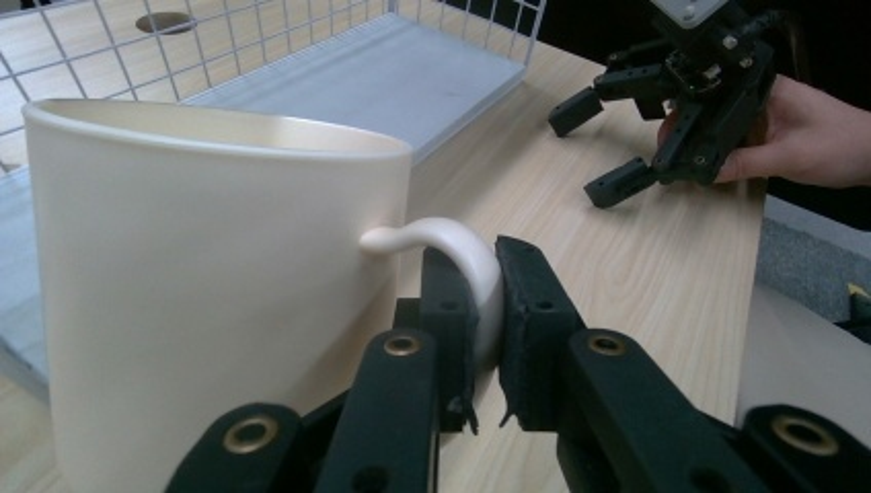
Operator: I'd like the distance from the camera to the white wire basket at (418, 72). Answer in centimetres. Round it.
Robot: The white wire basket at (418, 72) sits about 37 cm away.
